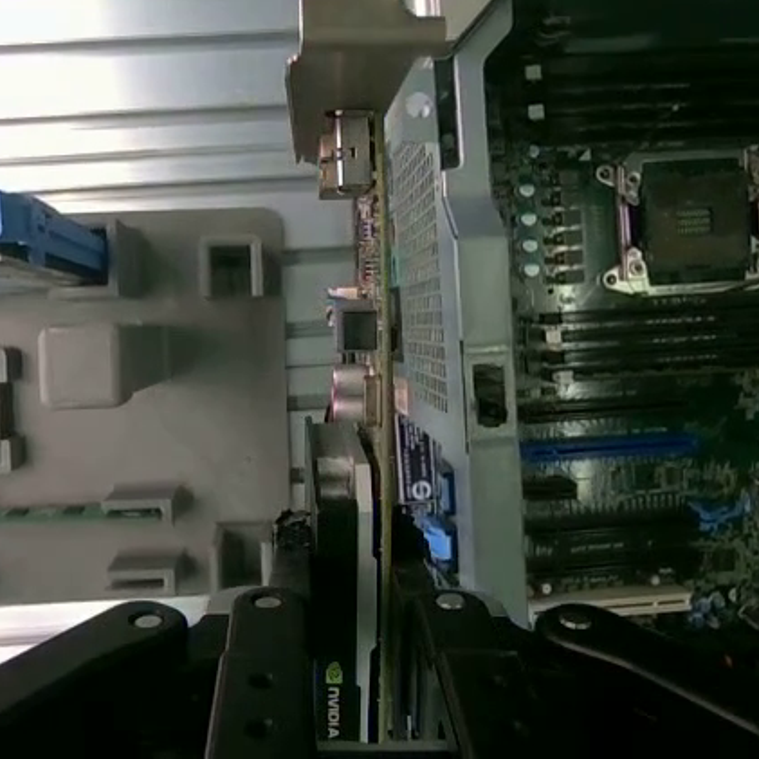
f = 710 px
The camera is 38.0 cm above the tabletop.
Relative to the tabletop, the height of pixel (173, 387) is 0.0 cm.
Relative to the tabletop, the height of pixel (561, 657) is 28.3 cm.
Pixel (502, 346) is 15.6 cm above the tabletop.
